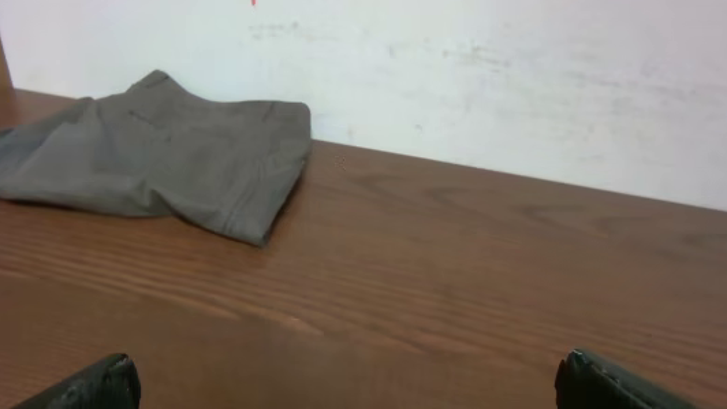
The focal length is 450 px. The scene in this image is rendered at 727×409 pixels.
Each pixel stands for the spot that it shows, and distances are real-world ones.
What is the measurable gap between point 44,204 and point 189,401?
26.7 cm

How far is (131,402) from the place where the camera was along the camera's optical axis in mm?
90

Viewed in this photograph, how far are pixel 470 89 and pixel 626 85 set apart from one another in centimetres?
18.2

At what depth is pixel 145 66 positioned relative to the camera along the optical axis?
0.566 m

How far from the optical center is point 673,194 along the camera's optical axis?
602 millimetres

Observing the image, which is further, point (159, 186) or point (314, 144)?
point (314, 144)

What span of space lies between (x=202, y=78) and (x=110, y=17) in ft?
0.423

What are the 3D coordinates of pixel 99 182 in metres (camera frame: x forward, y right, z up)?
(0.390, -0.238, 0.020)

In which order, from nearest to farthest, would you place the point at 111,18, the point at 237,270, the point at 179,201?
the point at 237,270 < the point at 179,201 < the point at 111,18

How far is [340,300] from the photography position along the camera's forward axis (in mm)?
350

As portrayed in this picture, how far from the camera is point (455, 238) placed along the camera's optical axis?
0.452 metres

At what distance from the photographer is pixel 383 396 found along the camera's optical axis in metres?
0.281

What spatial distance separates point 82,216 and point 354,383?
11.47 inches

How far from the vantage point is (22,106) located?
57.0 centimetres

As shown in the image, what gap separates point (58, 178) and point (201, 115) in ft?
0.570

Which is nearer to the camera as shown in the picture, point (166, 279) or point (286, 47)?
point (166, 279)

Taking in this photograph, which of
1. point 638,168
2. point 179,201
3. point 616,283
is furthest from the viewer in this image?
point 638,168

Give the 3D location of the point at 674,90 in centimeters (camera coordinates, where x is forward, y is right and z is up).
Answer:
(53.8, 36.8, 13.4)

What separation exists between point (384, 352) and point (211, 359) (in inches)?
4.65

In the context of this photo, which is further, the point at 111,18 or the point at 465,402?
the point at 111,18

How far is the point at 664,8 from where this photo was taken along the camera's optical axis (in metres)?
0.497

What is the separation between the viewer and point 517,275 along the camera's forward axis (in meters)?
0.415

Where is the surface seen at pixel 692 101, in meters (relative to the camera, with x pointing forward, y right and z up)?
(0.542, 0.392, 0.122)
